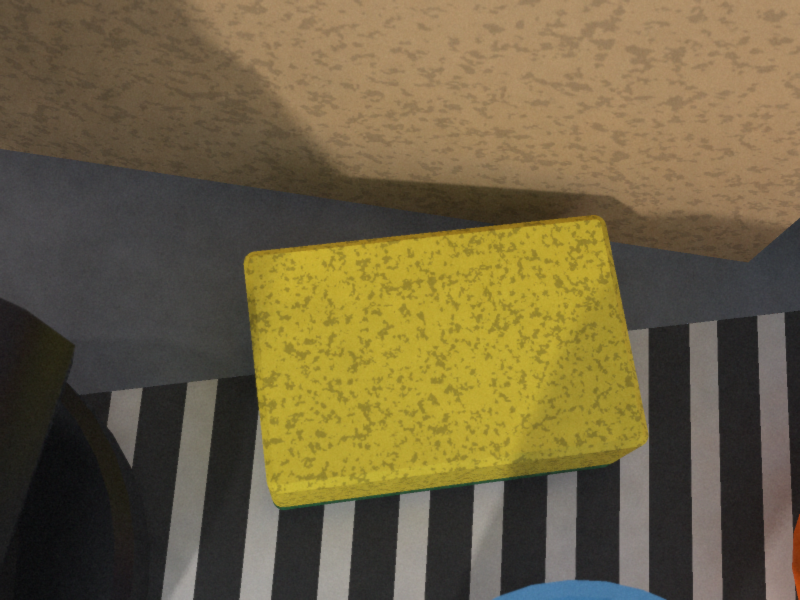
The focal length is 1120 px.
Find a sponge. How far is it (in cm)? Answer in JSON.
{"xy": [440, 360], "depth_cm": 28.3}
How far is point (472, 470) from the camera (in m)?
0.282
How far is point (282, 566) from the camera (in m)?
0.305
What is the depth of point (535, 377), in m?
0.283
